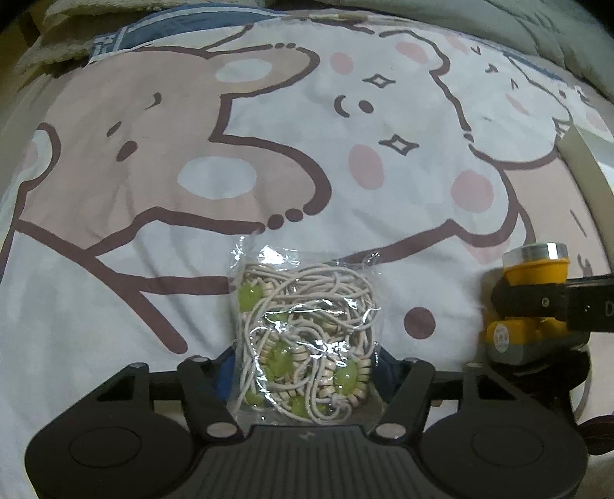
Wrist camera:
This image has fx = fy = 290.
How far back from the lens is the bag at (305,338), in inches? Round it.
5 inches.
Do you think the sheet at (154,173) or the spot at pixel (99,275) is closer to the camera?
The spot at pixel (99,275).
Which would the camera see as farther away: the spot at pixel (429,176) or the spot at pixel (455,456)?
The spot at pixel (429,176).
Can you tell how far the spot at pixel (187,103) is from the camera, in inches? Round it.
9 inches.
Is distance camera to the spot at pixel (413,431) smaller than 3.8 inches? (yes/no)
Yes.
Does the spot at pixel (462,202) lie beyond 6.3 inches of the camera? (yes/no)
Yes.
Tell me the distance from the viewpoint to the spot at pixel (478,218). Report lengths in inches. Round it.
8 inches.
